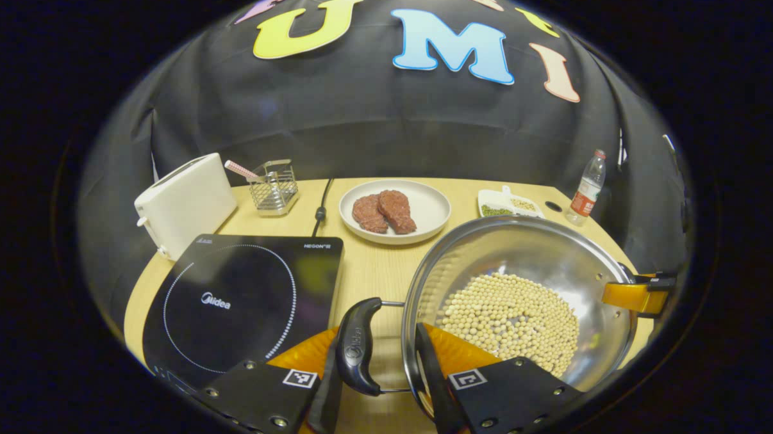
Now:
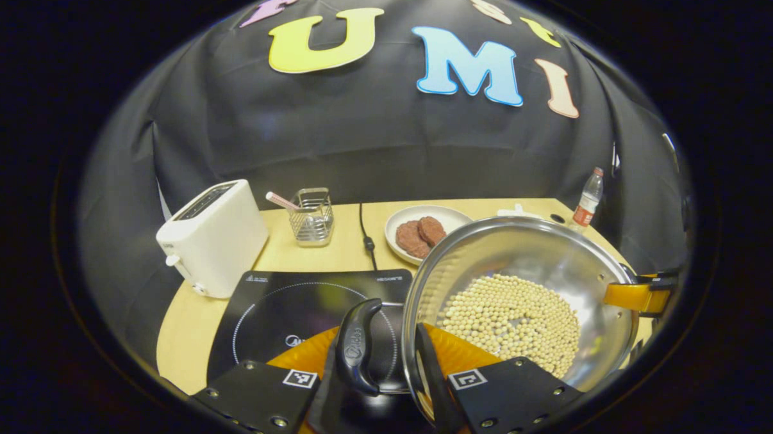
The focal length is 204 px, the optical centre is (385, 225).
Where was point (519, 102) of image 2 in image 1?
[510, 81]
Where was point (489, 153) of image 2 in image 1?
[474, 131]
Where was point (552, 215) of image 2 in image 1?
[547, 202]
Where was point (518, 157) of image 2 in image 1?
[510, 138]
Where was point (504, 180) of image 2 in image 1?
[492, 162]
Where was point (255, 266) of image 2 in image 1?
[217, 232]
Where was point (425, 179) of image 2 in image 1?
[402, 156]
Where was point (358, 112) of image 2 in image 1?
[332, 89]
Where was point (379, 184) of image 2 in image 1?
[353, 160]
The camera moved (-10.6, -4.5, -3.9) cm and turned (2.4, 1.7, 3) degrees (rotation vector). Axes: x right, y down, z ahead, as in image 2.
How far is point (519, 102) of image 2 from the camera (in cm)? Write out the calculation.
Same point in image 1: (510, 81)
Lens distortion: too large to triangulate
Estimated depth: about 46.5 cm
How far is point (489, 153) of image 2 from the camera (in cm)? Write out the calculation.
Same point in image 1: (474, 131)
Lens distortion: too large to triangulate
Estimated depth: about 58.0 cm
